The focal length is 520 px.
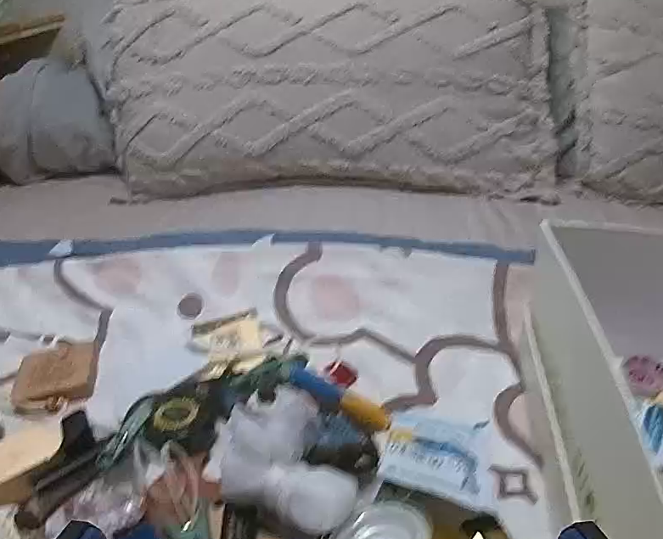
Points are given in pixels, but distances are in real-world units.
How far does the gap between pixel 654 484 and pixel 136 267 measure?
0.459 meters

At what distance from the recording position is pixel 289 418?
26.1cm

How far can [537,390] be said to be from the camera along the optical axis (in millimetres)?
314

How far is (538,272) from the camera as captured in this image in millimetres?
342

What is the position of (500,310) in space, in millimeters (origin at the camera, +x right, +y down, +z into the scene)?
(141, 31, 423)

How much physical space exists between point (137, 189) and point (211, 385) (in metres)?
0.523

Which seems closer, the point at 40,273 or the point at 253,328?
the point at 253,328

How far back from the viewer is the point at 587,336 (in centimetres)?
24.0

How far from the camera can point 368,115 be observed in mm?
710

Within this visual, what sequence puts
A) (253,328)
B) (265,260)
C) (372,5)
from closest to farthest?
1. (253,328)
2. (265,260)
3. (372,5)

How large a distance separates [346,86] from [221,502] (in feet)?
1.925

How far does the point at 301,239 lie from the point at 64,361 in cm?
25.7

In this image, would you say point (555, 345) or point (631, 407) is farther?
point (555, 345)

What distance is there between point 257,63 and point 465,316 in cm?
48.5

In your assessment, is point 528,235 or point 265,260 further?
point 528,235

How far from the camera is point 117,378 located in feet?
1.272

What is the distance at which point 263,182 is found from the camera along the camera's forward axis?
76.6 centimetres

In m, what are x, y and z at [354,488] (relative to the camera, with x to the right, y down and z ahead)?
(0.011, 0.108, 0.243)

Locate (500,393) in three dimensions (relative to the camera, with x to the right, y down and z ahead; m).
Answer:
(0.123, 0.087, 0.358)

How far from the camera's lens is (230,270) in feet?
1.528

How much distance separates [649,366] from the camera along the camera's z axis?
32.9 cm

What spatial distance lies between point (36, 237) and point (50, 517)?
0.533 meters

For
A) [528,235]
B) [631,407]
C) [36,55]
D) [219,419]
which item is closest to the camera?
[631,407]
